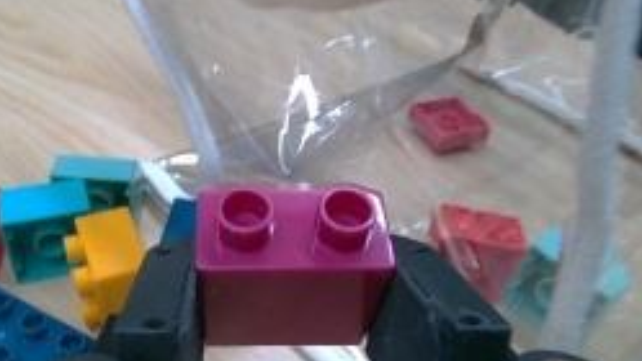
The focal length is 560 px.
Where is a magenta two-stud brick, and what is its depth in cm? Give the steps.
Position in the image: (290, 269)
Endpoints: (197, 265), (393, 265)
Size in the image = 393 - 197 = 196 px
Physical size ≈ 3.1 cm
Depth = focal length × physical size / size in the image = 560 × 3.1 / 196 = 8.9 cm
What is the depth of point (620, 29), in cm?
9.6
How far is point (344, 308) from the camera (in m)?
0.09
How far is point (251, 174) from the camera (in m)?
0.27
